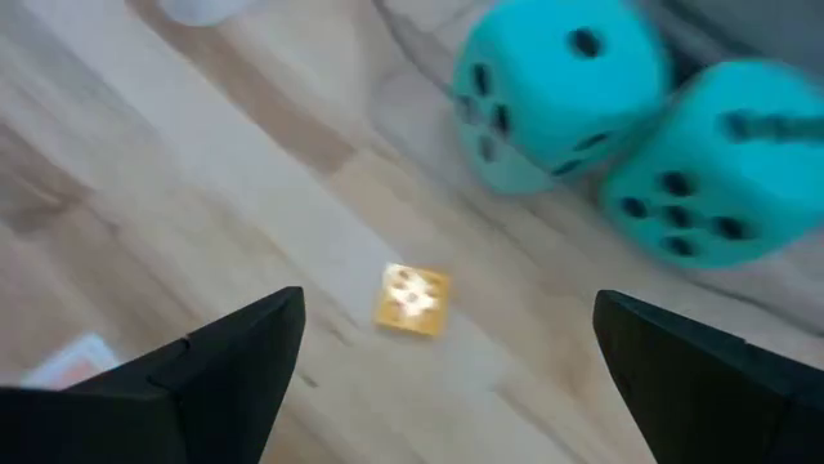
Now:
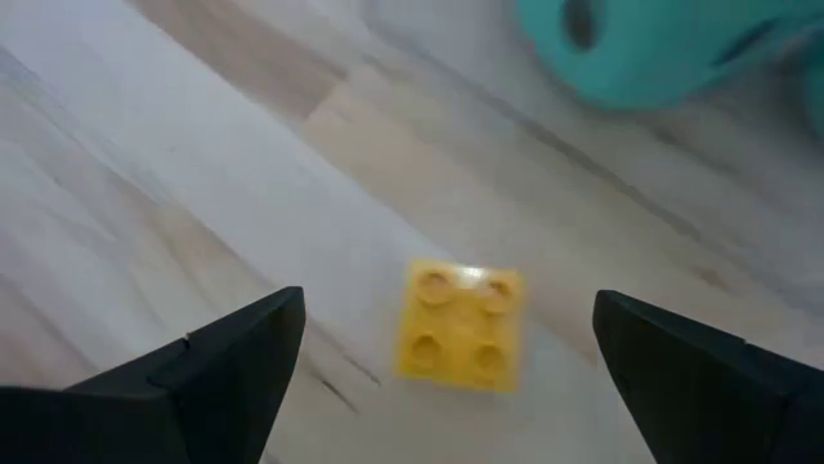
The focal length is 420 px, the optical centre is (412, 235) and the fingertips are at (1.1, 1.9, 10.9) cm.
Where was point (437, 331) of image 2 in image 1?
[401, 301]
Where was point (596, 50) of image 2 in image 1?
[494, 163]
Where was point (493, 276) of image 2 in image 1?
[433, 275]
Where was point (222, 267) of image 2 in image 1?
[270, 259]
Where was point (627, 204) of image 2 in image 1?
[510, 246]
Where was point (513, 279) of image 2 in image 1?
[444, 278]
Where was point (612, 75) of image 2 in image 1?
[502, 177]
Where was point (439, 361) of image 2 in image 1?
[401, 316]
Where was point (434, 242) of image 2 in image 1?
[399, 255]
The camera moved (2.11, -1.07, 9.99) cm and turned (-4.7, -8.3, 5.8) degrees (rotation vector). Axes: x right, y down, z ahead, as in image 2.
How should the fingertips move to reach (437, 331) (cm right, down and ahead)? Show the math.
In image 1: (401, 301)
Lens distortion: small
Without the rotation = (401, 301) rotated by (4.7, 8.3, -5.8) degrees = (467, 264)
Parallax in y = 264 − 331 = -67 px
Pixels from centre = 264 − 235 = 29 px
Depth = (focal length × move down − pixels from centre × move ahead) / parallax = (420 × (-1.07) − 29 × 9.99) / (-67) = (-449.4 − 289.71) / (-67) = -739.11 / (-67) = 11.0 cm
Right of the camera = (x − centre x) × depth / focal length = (437 − 412) × 11.0 / 420 = 0.7 cm
Down from the camera = (y − centre y) × depth / focal length = (331 − 235) × 11.0 / 420 = 2.5 cm
Offset = (right, down, depth) − fingertips = (0.7, 2.5, 11.0) − (1.1, 1.9, 10.9) = (-0.4, 0.6, 0.1) cm
Between the fingers? yes
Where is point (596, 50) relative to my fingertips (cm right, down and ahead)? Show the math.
In image 1: (494, 163)
Lens distortion: small
Without the rotation = (494, 163) rotated by (4.7, 8.3, -5.8) degrees = (552, 112)
Parallax in y = 112 − 50 = 62 px
Pixels from centre = 112 − 235 = -123 px
Depth = (focal length × move down − pixels from centre × move ahead) / parallax = (420 × (-1.07) − (-123) × 9.99) / 62 = (-449.4 − (-1228.77)) / 62 = 779.37 / 62 = 12.6 cm
Right of the camera = (x − centre x) × depth / focal length = (596 − 412) × 12.6 / 420 = 5.5 cm
Down from the camera = (y − centre y) × depth / focal length = (50 − 235) × 12.6 / 420 = -5.5 cm
Offset = (right, down, depth) − fingertips = (5.5, -5.5, 12.6) − (1.1, 1.9, 10.9) = (4.4, -7.4, 1.7) cm
Between the fingers? no
